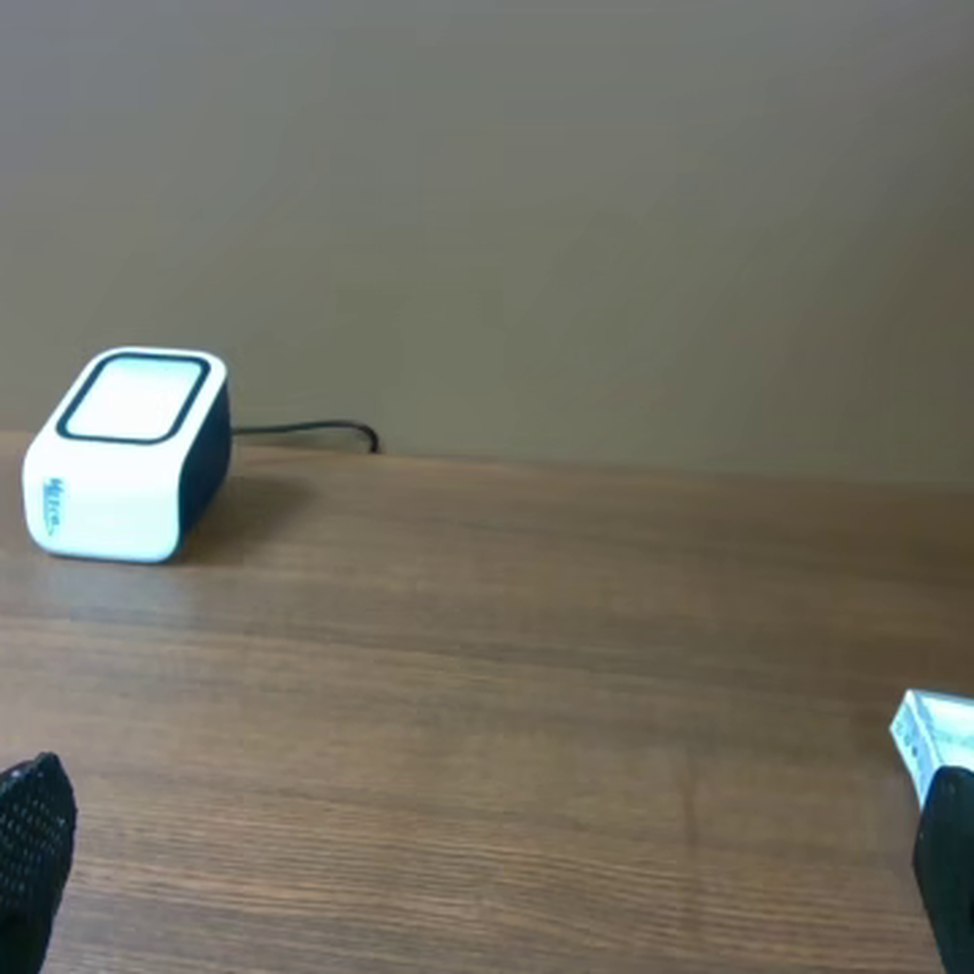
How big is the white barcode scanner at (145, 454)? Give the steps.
Real span ≈ 11.1 cm
Edges: (29, 447), (229, 460)
Span in the image = sqrt((229 - 29)^2 + (460 - 447)^2) = 200 px
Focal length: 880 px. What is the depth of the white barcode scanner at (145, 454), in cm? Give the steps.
Distance from the camera = focal length * real span / span in the image = 880 * 11.1 / 200 = 48.8 cm
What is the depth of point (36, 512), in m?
0.486
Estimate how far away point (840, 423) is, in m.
0.614
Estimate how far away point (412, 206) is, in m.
0.571
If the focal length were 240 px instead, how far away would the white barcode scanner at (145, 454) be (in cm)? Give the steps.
Distance from the camera = focal length * real span / span in the image = 240 * 11.1 / 200 = 13.3 cm
